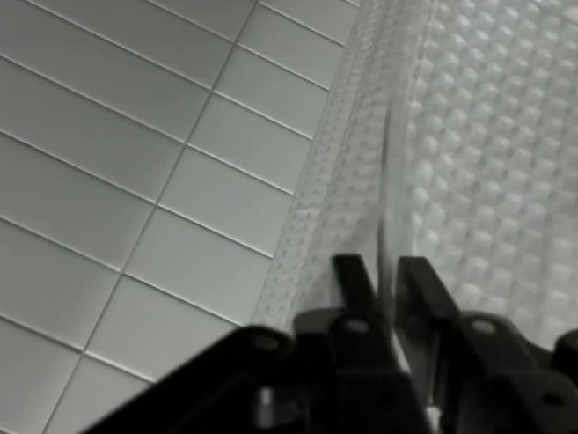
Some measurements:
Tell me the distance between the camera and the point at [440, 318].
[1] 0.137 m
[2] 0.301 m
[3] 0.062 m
[1] 0.137 m
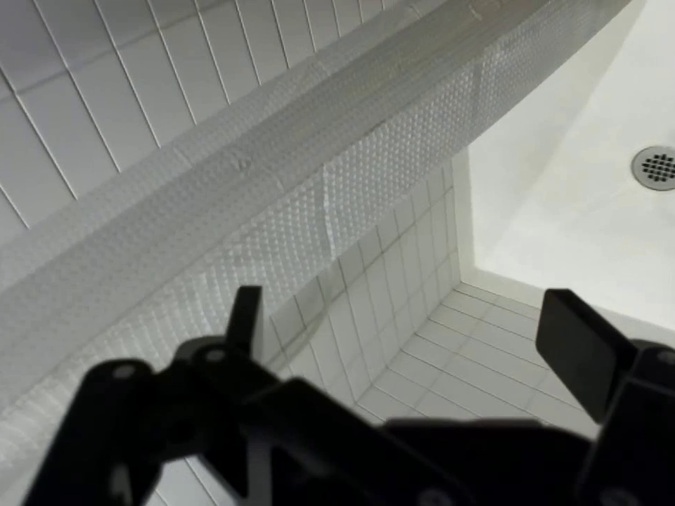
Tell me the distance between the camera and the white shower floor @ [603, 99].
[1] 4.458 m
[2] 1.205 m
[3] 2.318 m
[2] 1.205 m
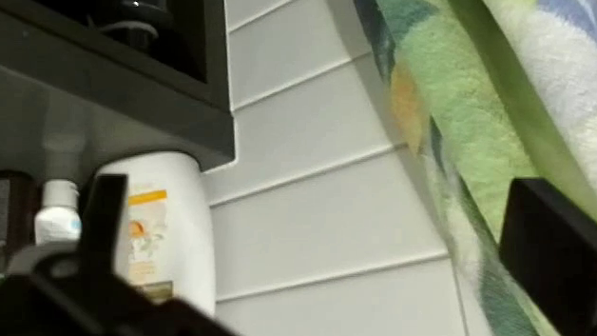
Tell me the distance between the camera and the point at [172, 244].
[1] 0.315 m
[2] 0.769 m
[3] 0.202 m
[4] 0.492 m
[4] 0.492 m
